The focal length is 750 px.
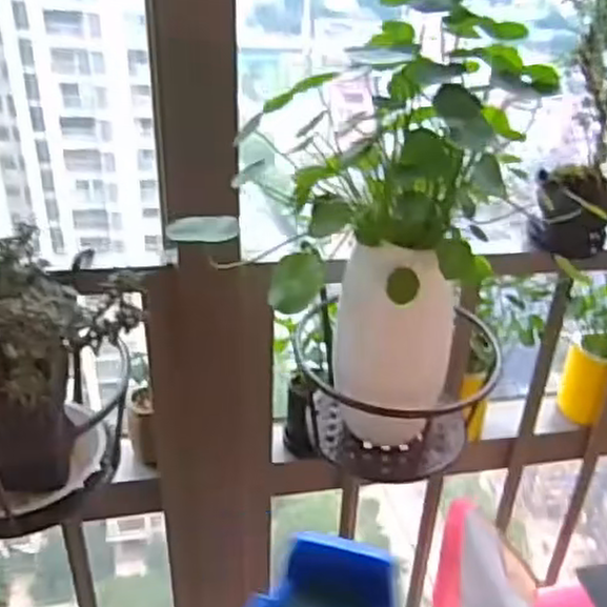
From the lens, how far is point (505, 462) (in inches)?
44.16

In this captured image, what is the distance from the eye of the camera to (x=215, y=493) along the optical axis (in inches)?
39.76

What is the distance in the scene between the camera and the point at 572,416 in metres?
1.130

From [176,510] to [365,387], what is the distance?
0.399 m

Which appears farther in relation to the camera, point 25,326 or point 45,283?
point 45,283

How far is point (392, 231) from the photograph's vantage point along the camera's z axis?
0.655m

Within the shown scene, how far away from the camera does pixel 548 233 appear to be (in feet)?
2.884

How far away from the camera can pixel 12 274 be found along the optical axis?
65.8 centimetres

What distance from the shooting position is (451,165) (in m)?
0.626

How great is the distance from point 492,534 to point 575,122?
519mm

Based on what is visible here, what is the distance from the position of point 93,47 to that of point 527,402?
716 millimetres

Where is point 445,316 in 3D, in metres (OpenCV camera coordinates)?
(0.142, 0.014, 0.715)

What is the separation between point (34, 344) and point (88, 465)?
193 millimetres

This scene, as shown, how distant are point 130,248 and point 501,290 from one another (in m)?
0.479

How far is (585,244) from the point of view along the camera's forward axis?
89.6cm

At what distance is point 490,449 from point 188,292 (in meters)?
0.543

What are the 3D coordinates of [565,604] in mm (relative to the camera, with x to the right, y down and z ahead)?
(446, 509, 1190)

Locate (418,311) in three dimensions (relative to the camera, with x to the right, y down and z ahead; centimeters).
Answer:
(11.1, 0.9, 69.2)

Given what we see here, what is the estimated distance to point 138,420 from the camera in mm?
1005
